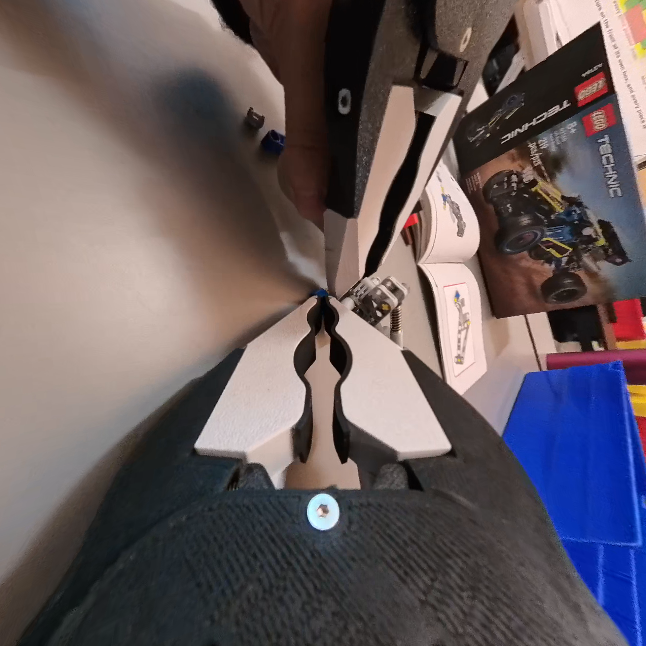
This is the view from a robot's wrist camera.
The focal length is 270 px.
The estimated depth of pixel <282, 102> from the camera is 168 mm.
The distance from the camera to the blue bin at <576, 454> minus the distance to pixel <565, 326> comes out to -1264 mm.
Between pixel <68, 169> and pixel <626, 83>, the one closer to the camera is pixel <68, 169>.
